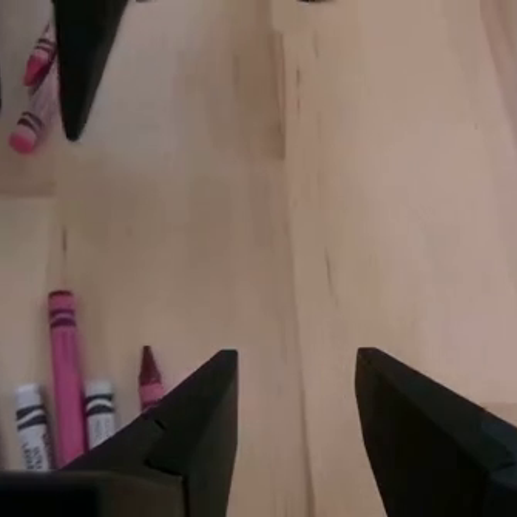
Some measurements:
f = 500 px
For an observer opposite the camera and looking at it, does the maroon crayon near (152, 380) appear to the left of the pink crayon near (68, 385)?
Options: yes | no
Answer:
yes
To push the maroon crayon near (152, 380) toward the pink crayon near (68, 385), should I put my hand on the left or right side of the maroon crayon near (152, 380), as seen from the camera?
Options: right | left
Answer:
right
